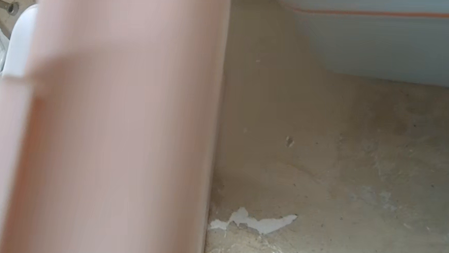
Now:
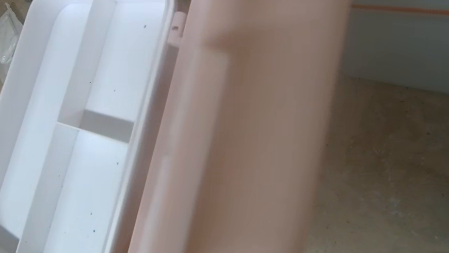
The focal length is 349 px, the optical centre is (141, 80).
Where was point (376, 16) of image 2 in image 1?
[352, 20]
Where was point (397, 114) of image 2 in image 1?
[383, 107]
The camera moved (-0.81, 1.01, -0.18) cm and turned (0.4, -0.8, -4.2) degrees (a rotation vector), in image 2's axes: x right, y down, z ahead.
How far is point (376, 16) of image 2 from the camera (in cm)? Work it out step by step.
Match in image 1: (352, 20)
Lens distortion: small, but non-square pixels can throw off triangulation
Estimated depth ≈ 16.6 cm
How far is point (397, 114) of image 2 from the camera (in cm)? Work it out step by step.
Match in image 1: (383, 107)
Lens distortion: small
Without the rotation = (383, 107) rotated by (-0.4, 0.8, 4.2) degrees = (388, 128)
Parallax in y = 128 − 114 = 14 px
Pixels from centre = 128 − 80 = 48 px
Depth = (focal length × move down − pixels from centre × move ahead) / parallax = (349 × 1.01 − 48 × (-0.18)) / 14 = (352.49 − (-8.64)) / 14 = 361.13 / 14 = 25.8 cm
